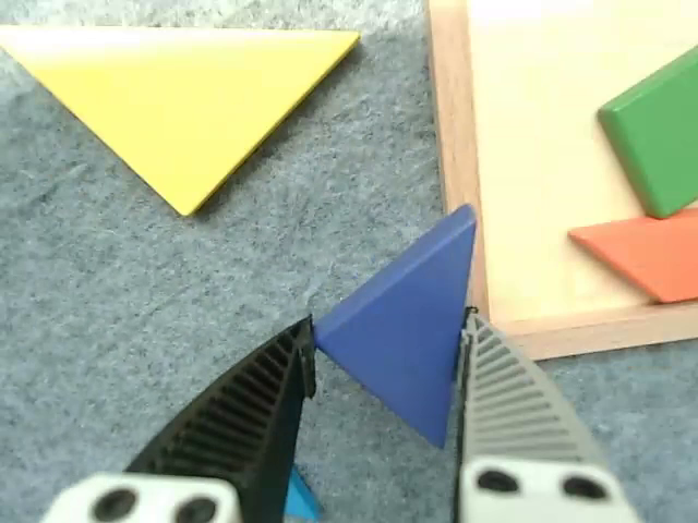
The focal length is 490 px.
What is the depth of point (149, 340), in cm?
16.3
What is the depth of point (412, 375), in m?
0.123
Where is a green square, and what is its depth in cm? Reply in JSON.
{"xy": [648, 122], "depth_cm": 12.7}
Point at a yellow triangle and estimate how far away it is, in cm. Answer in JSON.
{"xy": [182, 102], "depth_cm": 12.9}
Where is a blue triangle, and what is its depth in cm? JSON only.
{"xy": [390, 335], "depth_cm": 11.9}
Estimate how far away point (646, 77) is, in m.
0.131
